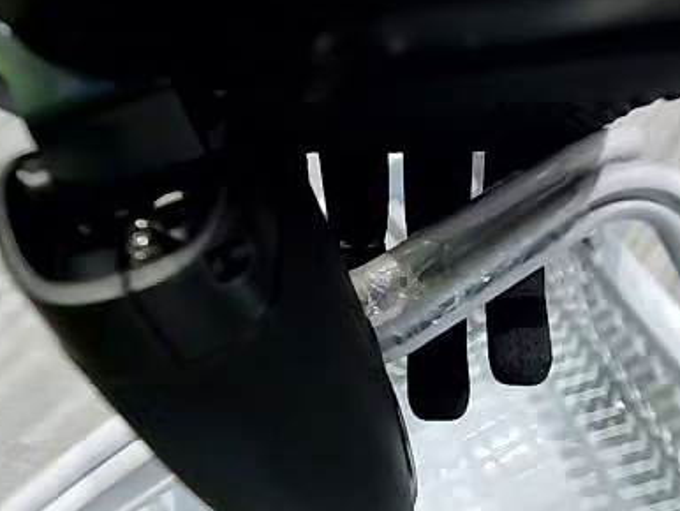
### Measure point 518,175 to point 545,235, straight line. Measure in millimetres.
13 millimetres

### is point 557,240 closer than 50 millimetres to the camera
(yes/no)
no

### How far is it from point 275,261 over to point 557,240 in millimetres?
66 millimetres

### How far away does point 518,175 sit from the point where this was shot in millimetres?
100 millimetres

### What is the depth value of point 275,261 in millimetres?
63 millimetres

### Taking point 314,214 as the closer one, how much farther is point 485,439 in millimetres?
331 millimetres

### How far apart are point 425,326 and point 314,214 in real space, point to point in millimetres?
41 millimetres

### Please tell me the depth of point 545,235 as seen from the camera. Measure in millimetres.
103 millimetres

